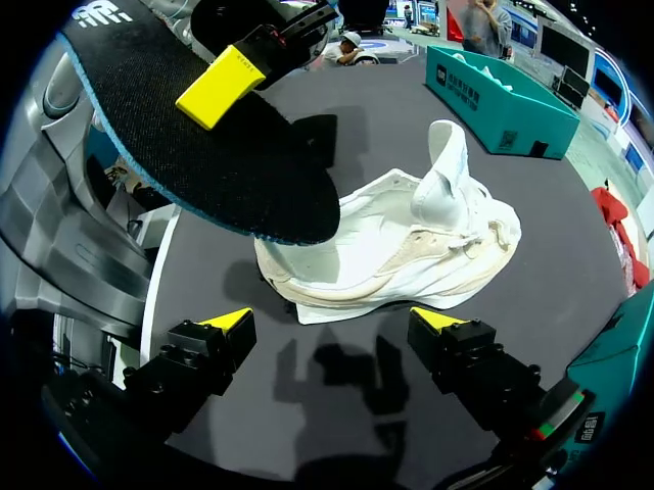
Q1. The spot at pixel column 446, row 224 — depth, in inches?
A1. That's 5.3 in.

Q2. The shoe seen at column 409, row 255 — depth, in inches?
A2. That's 5.5 in.

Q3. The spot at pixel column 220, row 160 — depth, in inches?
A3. That's 2.9 in.

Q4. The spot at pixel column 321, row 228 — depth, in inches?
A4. That's 4.7 in.

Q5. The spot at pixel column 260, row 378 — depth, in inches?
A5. That's 7.6 in.

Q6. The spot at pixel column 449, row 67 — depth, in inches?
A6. That's 13.4 in.

